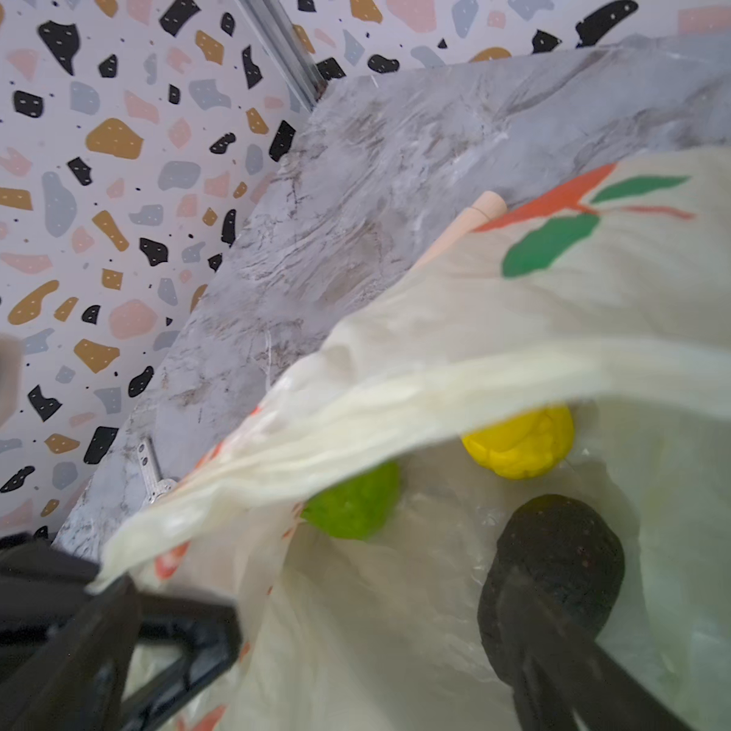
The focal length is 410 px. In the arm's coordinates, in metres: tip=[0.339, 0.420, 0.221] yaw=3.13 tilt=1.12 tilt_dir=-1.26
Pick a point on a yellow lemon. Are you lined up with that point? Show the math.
Yellow lemon: at (525, 445)
Where the gripper would land if lowered vertically: (504, 618)
Gap right in the image ~ 0.038 m
Gap up in the image ~ 0.074 m
Image right, in the arm's axes = (cos(yaw), sin(yaw)) = (cos(3.13), sin(3.13)) = (-1.000, 0.012)
Image up, in the arm's axes = (-sin(yaw), cos(yaw)) = (-0.012, -1.000)
Move = gap right * image right + gap up * image up = 0.038 * (-1.000, 0.012) + 0.074 * (-0.012, -1.000) = (-0.039, -0.074) m
Target = tip + move = (0.339, 0.420) + (-0.039, -0.074) = (0.300, 0.346) m
Distance to move = sqrt((-0.039)**2 + (-0.074)**2) = 0.084 m
Lined up (within 0.02 m)? 0.084 >= 0.02, so no
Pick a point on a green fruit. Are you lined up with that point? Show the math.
Green fruit: at (350, 521)
Where the gripper would land if lowered vertically: (504, 618)
Gap right in the image ~ -0.077 m
Gap up in the image ~ 0.052 m
Image right, in the arm's axes = (cos(yaw), sin(yaw)) = (cos(3.13), sin(3.13)) = (-1.000, 0.012)
Image up, in the arm's axes = (-sin(yaw), cos(yaw)) = (-0.012, -1.000)
Move = gap right * image right + gap up * image up = -0.077 * (-1.000, 0.012) + 0.052 * (-0.012, -1.000) = (0.076, -0.053) m
Target = tip + move = (0.339, 0.420) + (0.076, -0.053) = (0.415, 0.367) m
Distance to move = sqrt(0.076**2 + (-0.053)**2) = 0.093 m
Lined up (within 0.02 m)? 0.093 >= 0.02, so no
